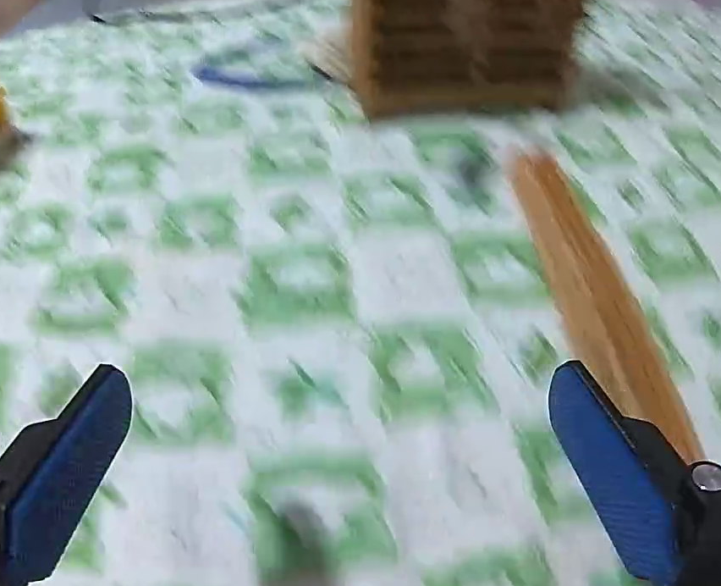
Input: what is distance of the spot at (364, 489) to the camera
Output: 16.5 cm
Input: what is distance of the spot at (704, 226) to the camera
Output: 24.8 cm
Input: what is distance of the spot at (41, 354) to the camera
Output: 18.9 cm
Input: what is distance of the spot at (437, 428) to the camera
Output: 18.0 cm
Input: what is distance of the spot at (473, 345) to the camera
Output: 20.3 cm
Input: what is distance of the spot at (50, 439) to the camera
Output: 8.0 cm
